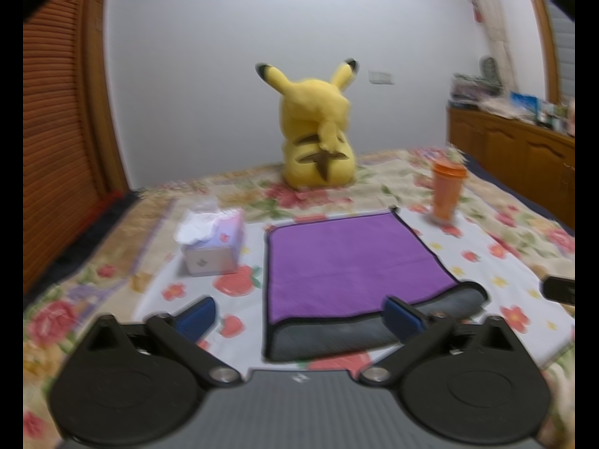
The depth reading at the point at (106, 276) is 0.434 meters.
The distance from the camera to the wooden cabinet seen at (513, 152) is 1.087 meters.
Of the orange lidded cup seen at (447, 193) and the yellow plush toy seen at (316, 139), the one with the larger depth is the yellow plush toy.
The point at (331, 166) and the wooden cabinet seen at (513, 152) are 1.275 meters apart.
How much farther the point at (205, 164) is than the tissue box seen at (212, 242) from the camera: 1.292 meters.
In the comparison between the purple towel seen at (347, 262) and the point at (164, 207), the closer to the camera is the purple towel seen at (347, 262).
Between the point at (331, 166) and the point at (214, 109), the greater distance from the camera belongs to the point at (214, 109).
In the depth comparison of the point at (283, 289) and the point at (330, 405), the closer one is the point at (330, 405).
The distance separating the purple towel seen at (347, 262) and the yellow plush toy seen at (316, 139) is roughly 0.465 meters.
